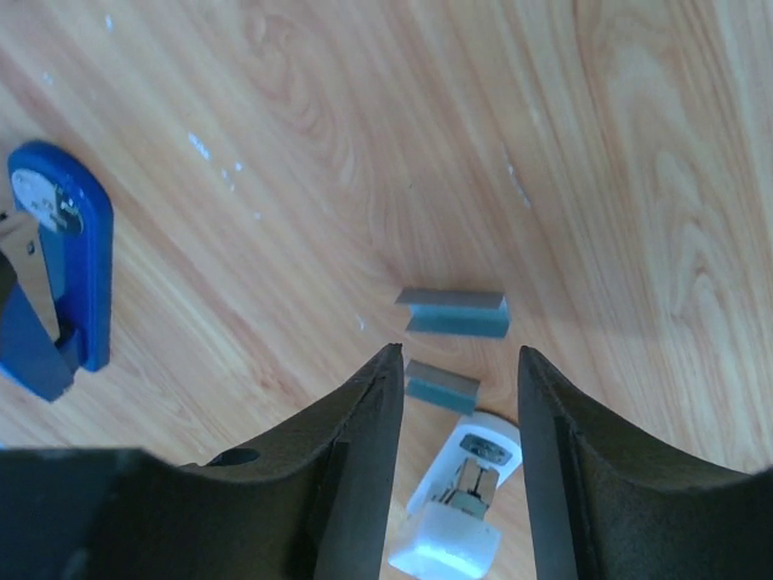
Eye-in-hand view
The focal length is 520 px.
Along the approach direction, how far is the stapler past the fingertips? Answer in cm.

5.1

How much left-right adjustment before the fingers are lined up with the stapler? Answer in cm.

left 15.7

